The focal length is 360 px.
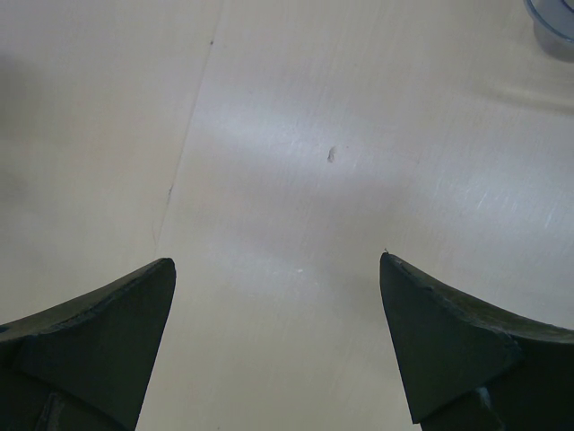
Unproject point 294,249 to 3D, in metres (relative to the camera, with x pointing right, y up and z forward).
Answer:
(0.005, -0.026, 0.296)

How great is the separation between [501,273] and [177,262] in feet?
0.89

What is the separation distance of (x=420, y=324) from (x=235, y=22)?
0.30m

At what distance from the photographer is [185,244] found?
0.33 m

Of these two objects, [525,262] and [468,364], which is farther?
[525,262]

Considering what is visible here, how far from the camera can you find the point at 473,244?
249 mm

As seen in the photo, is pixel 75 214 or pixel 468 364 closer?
pixel 468 364

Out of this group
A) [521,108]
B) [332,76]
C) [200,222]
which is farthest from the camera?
[200,222]

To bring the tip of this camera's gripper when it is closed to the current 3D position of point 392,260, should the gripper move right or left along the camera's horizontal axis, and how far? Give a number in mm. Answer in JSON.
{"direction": "right", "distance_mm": 44}

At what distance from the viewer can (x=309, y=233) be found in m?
0.29

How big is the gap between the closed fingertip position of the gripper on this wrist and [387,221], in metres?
0.14

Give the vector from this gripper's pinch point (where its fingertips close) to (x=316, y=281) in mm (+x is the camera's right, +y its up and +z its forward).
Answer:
(28, -33, 142)

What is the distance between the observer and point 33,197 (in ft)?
1.33

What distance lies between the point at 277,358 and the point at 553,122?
271 mm

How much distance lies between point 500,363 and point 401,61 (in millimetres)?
247

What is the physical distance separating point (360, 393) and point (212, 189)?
0.21 m

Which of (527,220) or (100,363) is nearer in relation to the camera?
(100,363)

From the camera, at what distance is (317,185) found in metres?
0.29

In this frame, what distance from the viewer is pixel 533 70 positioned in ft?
0.76

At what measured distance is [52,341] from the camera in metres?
0.07

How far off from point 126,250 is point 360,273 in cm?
23.8

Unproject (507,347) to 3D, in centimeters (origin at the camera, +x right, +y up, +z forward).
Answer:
(3.9, -2.3, 6.2)

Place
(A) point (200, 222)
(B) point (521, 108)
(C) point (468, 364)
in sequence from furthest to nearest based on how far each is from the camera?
(A) point (200, 222), (B) point (521, 108), (C) point (468, 364)

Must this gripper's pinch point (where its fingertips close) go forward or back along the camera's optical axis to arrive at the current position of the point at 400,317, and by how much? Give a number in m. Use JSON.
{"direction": "back", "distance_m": 0.027}

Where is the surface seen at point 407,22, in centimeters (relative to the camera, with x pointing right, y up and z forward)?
(8.7, 14.3, 25.8)

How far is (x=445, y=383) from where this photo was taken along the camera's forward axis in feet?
0.29

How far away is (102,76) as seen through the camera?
36.1 centimetres
